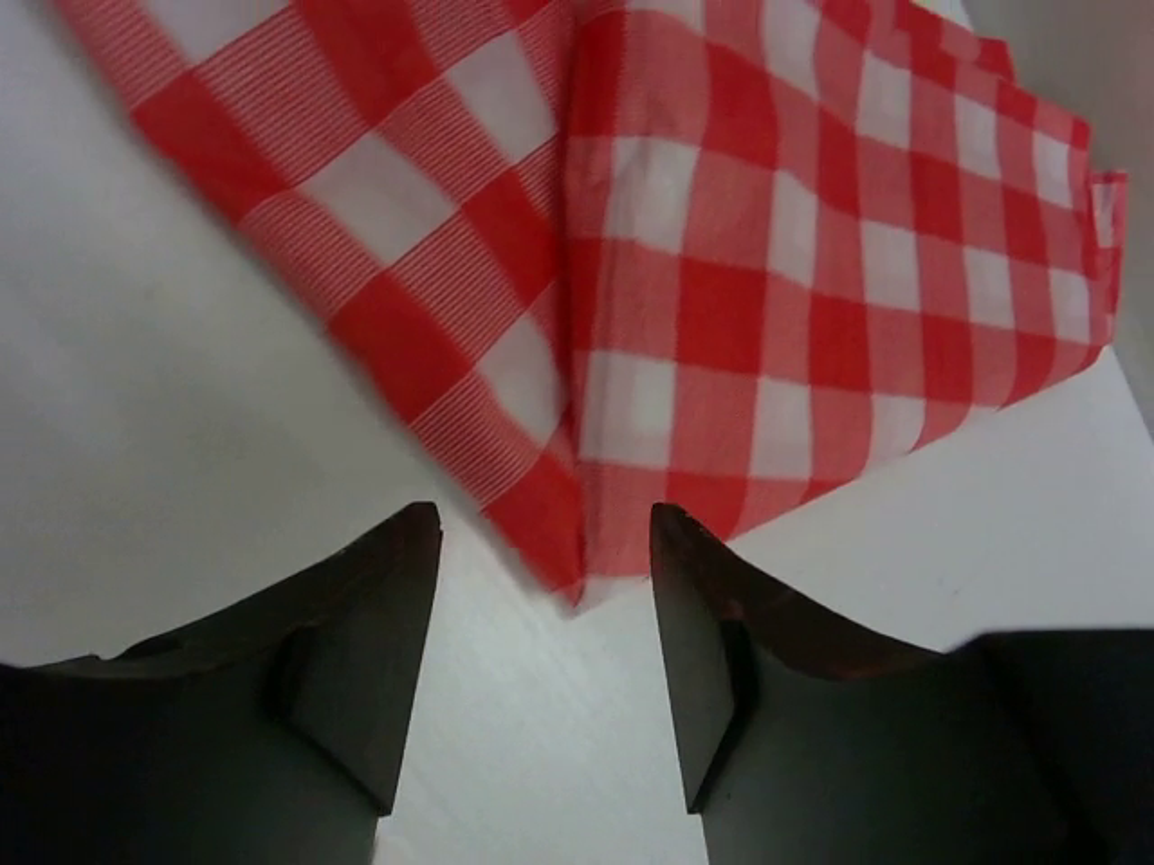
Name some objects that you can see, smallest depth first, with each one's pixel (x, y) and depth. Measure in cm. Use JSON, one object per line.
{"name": "red white checkered cloth", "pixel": [395, 163], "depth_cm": 18.6}
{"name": "red white checkered cloth", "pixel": [812, 244], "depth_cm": 23.7}

